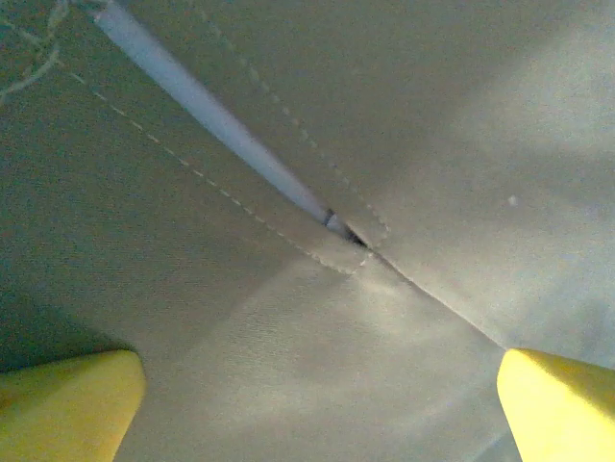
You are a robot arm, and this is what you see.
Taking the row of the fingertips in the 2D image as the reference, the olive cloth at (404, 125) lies above it.
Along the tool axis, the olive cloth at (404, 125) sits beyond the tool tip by 4 centimetres.
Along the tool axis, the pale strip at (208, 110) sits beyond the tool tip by 1 centimetre.
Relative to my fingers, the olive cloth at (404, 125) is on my right.
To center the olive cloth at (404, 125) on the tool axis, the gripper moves 2 centimetres right and 5 centimetres up.
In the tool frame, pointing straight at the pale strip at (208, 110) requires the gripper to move up.
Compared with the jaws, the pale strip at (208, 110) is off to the left.
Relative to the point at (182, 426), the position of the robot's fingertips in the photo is higher.
